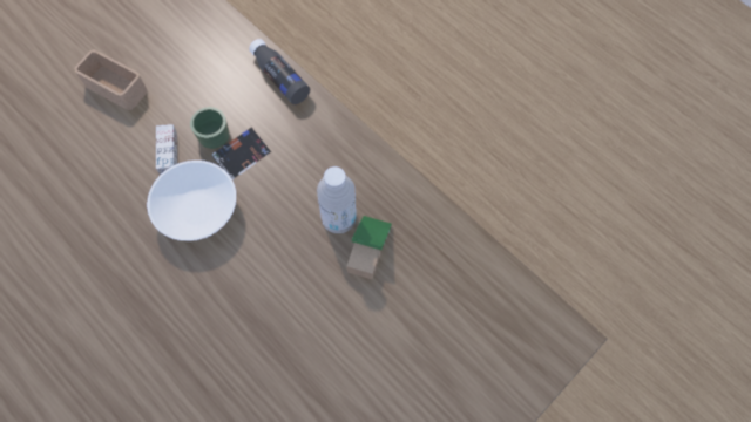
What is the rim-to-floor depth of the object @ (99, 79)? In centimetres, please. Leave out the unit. 4.3
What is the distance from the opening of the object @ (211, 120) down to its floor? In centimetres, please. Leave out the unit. 3.7
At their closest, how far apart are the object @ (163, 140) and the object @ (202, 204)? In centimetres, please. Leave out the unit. 1.4
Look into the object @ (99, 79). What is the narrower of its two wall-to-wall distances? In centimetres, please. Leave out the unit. 4.5
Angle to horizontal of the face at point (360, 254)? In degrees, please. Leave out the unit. 0
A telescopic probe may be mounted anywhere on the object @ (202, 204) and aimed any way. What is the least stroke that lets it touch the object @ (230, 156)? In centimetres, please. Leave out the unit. 2.5
